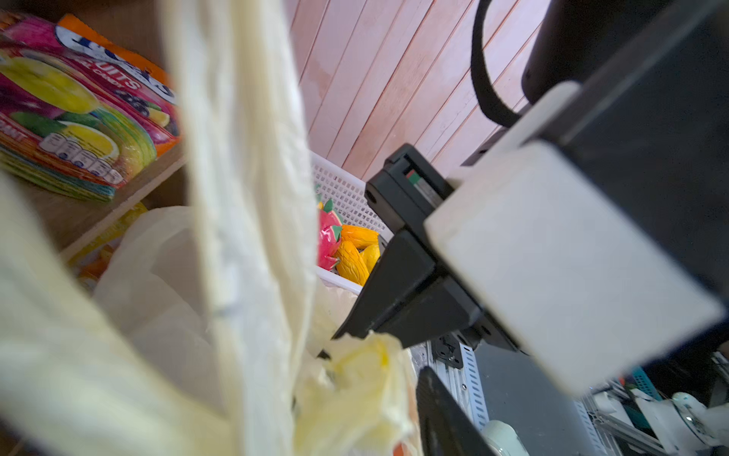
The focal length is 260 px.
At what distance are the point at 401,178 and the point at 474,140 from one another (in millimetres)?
660

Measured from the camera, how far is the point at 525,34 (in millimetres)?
535

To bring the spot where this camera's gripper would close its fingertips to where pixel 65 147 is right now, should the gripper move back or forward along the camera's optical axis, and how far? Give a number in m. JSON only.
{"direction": "forward", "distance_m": 0.067}

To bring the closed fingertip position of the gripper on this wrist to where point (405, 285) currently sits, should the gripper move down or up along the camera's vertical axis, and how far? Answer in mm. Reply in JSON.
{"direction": "up", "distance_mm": 31}

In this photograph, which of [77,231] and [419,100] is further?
[419,100]

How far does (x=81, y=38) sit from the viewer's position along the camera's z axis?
0.213 meters

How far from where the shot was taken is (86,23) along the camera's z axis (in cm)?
23.7

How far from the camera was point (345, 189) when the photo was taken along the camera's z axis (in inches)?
21.16

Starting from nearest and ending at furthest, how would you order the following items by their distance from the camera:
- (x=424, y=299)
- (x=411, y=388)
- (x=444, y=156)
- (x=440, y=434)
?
(x=440, y=434), (x=424, y=299), (x=411, y=388), (x=444, y=156)

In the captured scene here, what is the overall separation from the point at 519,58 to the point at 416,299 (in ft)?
2.233

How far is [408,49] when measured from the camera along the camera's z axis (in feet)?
1.877

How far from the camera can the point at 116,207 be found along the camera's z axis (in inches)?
7.01

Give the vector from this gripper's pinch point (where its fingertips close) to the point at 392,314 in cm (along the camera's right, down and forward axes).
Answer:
(1.6, -1.9, 1.7)

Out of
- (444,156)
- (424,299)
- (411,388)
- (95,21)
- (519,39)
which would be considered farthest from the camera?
(444,156)

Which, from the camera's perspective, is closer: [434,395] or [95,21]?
[434,395]

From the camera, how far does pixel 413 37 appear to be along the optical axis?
0.559m

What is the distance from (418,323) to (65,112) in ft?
0.824

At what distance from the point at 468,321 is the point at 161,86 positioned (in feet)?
1.010

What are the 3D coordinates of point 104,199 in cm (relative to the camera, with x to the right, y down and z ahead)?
(-16.7, -2.3, 16.9)

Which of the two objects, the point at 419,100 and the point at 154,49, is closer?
the point at 154,49

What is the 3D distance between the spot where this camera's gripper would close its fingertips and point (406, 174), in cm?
8.2

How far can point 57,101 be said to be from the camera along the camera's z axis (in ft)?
0.549

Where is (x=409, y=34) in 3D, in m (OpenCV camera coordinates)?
(0.115, -0.410, 0.556)

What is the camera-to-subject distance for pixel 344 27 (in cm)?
56.2

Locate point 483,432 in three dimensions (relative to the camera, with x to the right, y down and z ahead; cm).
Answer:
(20.2, 29.4, 40.7)

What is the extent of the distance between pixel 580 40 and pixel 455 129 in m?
0.621

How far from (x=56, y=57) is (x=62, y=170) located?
9.3 centimetres
